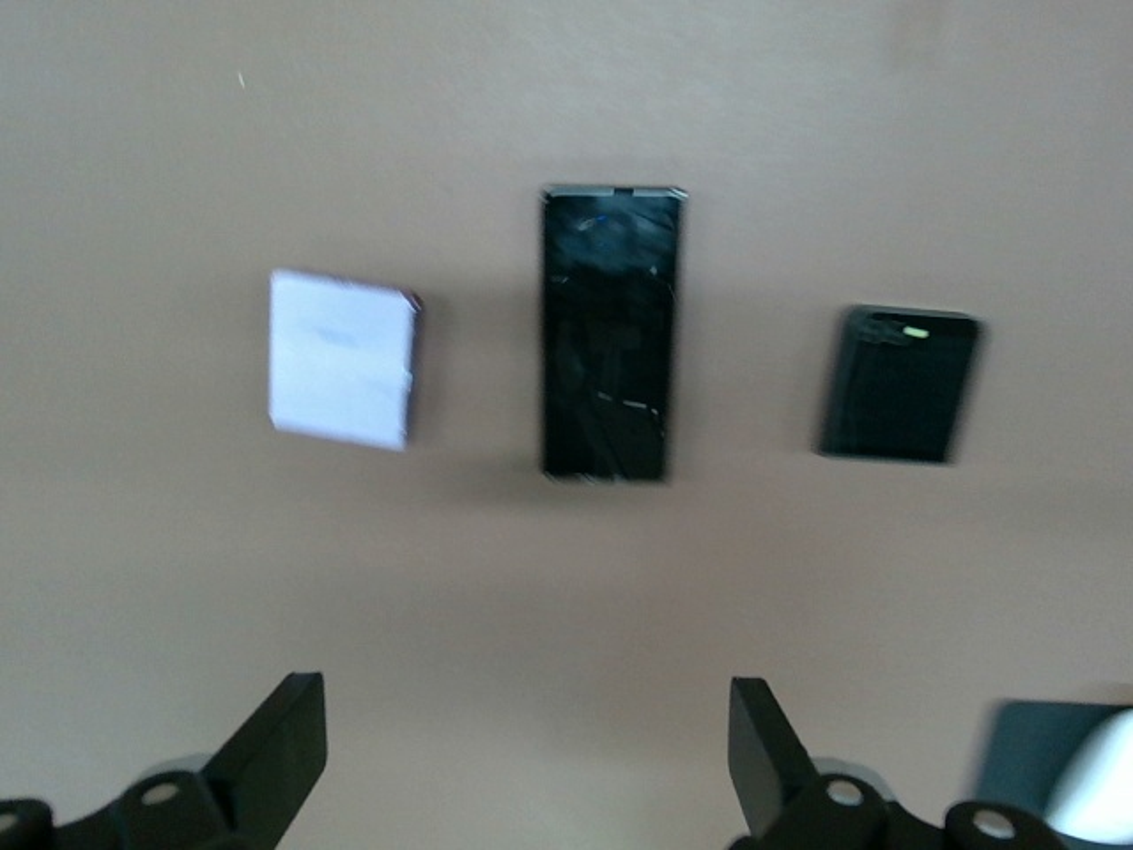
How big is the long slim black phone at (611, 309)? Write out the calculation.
Physical size ≈ 15.4 cm
Endpoints: (607, 478), (615, 188)
Apparent size = √((615 − 607)² + (478 − 188)²) = 290 px
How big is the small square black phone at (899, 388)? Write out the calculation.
Physical size ≈ 7.9 cm
Endpoints: (888, 457), (913, 311)
Apparent size = √((913 − 888)² + (457 − 311)²) = 148 px
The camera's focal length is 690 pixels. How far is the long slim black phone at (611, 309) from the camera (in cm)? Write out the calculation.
Depth = focal length × physical size ÷ apparent size = 690 × 15.4 ÷ 290 = 36.6 cm
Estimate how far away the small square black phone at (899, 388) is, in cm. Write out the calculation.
Depth = focal length × physical size ÷ apparent size = 690 × 7.9 ÷ 148 = 36.8 cm
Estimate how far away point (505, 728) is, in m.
0.463
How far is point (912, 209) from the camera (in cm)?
34.4
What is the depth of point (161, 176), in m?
0.346
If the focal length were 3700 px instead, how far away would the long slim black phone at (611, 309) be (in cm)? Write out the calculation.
Depth = focal length × physical size ÷ apparent size = 3700 × 15.4 ÷ 290 = 196.5 cm
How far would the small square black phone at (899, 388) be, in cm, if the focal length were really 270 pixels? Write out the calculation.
Depth = focal length × physical size ÷ apparent size = 270 × 7.9 ÷ 148 = 14.4 cm
